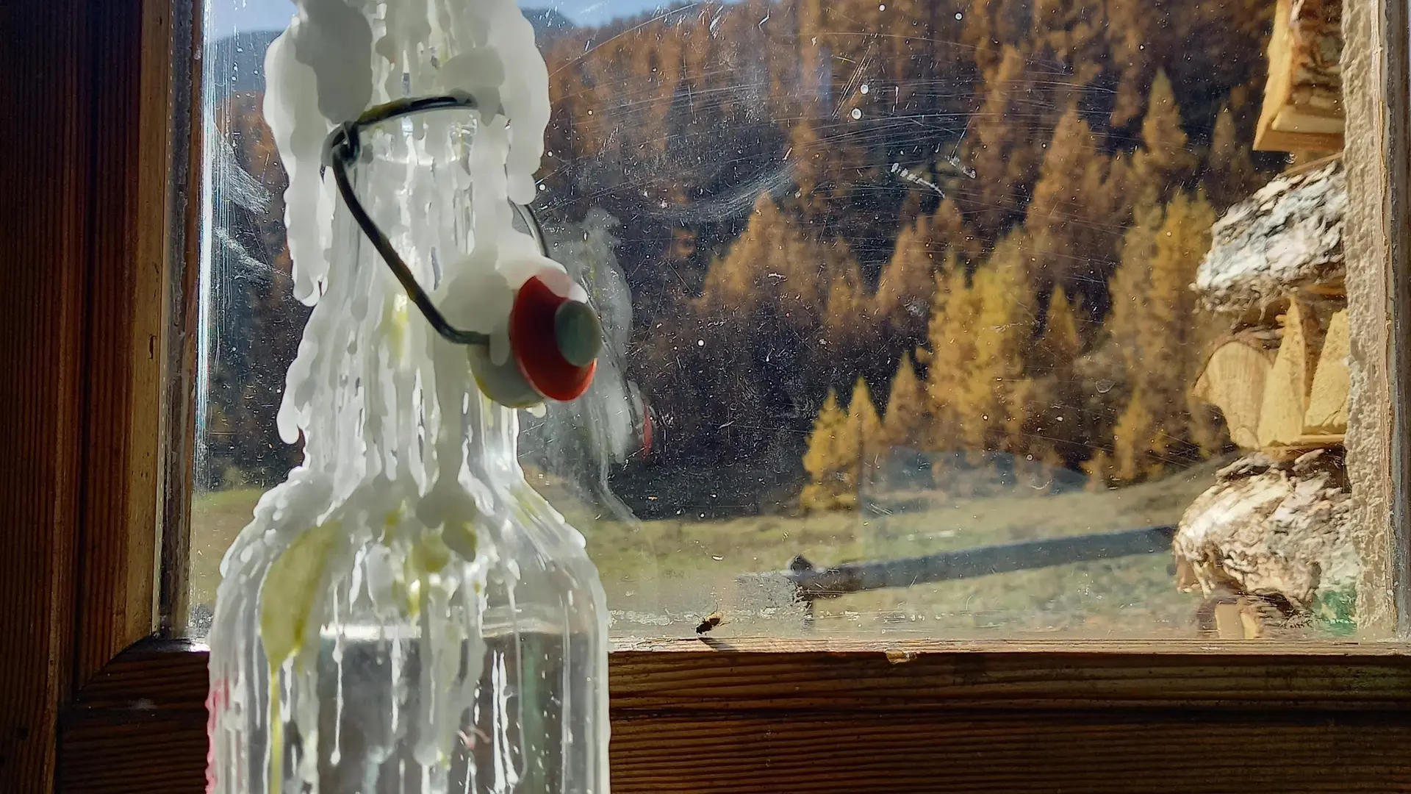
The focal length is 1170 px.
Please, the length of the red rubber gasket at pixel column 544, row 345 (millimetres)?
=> approximately 24 mm
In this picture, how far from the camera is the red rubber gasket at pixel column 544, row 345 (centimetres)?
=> approximately 22.7 cm
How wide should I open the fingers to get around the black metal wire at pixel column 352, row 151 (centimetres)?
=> approximately 3.3 cm
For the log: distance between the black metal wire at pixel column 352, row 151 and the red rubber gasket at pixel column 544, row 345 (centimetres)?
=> approximately 5.6 cm
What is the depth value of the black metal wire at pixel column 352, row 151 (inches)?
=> approximately 9.3 in
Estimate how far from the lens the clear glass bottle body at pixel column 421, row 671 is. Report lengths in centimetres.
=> approximately 23.4 cm
